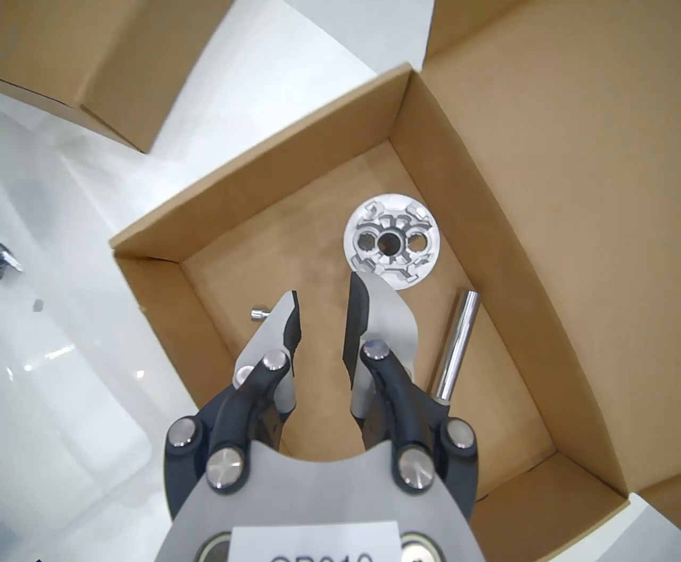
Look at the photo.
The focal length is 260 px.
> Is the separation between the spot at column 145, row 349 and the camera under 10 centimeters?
No
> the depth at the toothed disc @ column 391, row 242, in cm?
About 15.6 centimeters.
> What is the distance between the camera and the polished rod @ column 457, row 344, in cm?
Maybe 19.6 centimeters.
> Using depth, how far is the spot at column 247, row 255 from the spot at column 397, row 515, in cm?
They're about 19.5 centimeters apart.
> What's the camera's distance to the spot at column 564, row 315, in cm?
About 14.2 centimeters from the camera.
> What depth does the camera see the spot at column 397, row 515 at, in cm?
4.9 centimeters or so.
